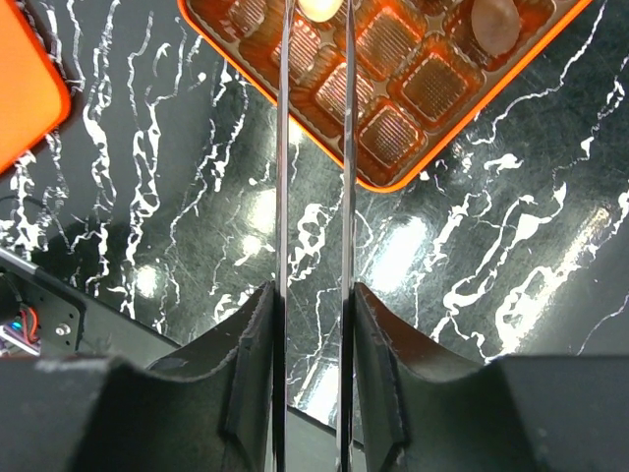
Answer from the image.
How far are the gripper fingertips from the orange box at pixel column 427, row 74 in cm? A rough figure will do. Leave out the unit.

18

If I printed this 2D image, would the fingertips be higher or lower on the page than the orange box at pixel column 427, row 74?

lower

